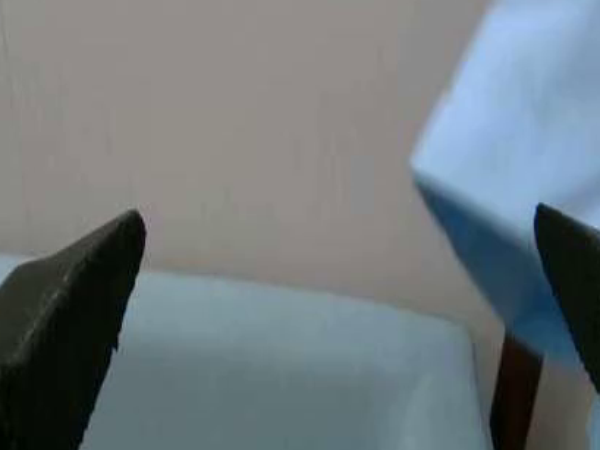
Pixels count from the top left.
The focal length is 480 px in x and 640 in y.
* **the spot at (352, 375) z distance from camera (metres):** 0.618
* **distance the spot at (452, 374) to the spot at (415, 15) (metres):** 0.347
* **dist the spot at (401, 135) to the spot at (352, 375) (metres):** 0.248
* **the spot at (415, 15) depth estimate (metres):** 0.602
* **measured distance the spot at (272, 282) to the spot at (147, 103) (metres):** 0.265
* **the spot at (147, 103) depth estimate (metres):** 0.674
* **the spot at (272, 282) range from camera (metres):** 0.729
